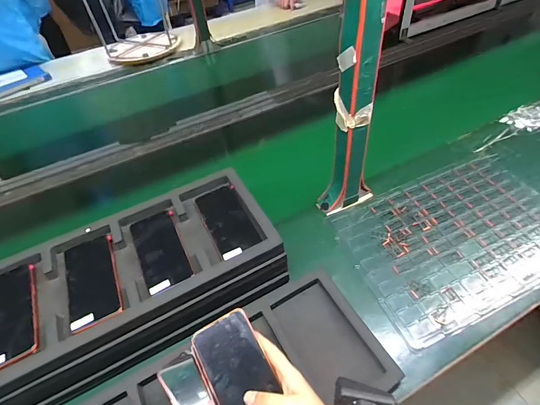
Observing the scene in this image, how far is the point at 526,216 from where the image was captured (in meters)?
0.675

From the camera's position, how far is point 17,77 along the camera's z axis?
1333mm

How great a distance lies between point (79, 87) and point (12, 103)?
0.229 meters

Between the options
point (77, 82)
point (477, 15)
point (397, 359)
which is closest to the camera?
point (397, 359)

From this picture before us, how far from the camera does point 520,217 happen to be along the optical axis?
2.216 feet

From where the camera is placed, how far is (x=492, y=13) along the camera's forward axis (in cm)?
153.6

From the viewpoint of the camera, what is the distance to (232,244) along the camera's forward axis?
570mm

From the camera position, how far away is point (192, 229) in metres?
0.601

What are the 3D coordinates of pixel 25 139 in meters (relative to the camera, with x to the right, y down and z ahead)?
(-1.131, -0.290, 1.572)

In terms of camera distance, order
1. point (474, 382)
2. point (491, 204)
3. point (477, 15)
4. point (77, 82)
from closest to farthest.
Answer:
point (491, 204)
point (474, 382)
point (77, 82)
point (477, 15)

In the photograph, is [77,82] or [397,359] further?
[77,82]

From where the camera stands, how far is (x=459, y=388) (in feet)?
3.523

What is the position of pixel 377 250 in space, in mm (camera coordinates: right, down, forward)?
(216, 96, 659)

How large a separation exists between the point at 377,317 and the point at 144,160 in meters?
1.315

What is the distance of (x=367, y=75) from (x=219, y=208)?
34.3 cm

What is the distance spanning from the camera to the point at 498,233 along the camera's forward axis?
2.161ft

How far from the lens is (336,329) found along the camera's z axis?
558mm

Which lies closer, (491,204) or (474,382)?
(491,204)

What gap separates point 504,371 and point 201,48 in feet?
5.407

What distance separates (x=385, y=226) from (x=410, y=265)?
102mm

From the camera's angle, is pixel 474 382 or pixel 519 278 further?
pixel 474 382

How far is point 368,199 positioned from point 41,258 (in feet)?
2.118

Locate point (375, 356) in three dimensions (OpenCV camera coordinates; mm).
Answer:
(166, 241, 513)
